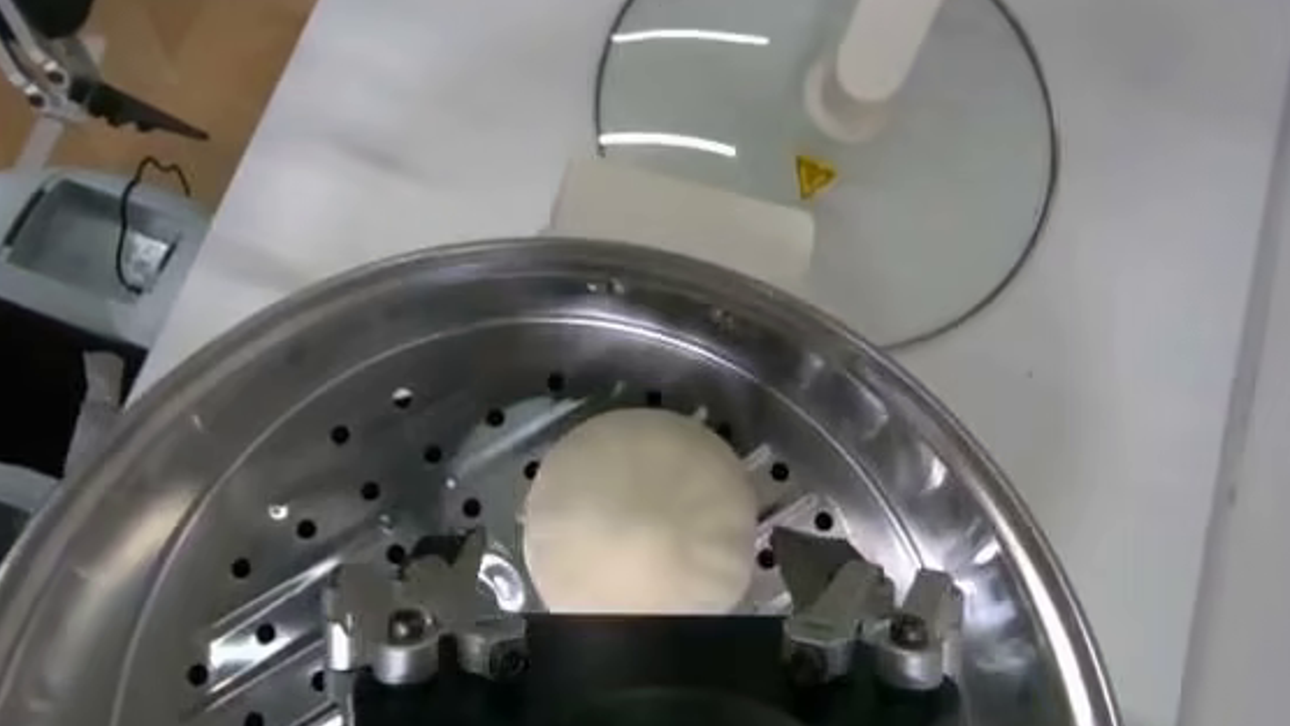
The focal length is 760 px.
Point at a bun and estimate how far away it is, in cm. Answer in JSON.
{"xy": [634, 520], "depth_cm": 24.0}
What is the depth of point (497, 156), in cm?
45.2
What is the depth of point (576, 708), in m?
0.136
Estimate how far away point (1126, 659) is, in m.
0.415
